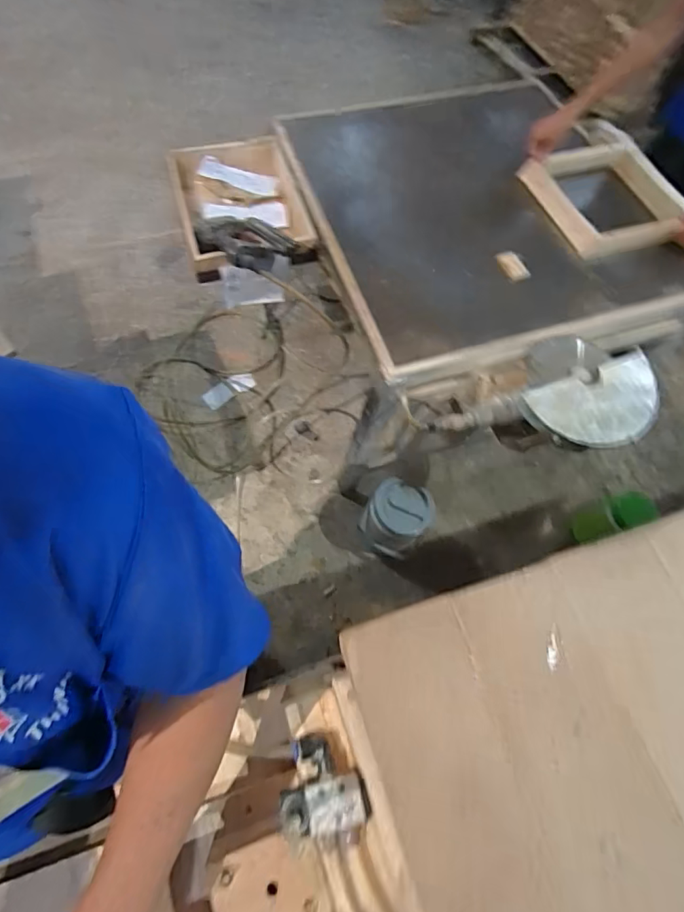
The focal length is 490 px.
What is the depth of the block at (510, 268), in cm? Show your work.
Edge pixels: (502, 252), (522, 280)
Actual span ≈ 7.7 cm
Apparent span = √((522 - 502)² + (280 - 252)²) = 34 px
Distance from the camera = focal length · actual span / apparent span = 490 · 7.7 / 34 = 111.0 cm
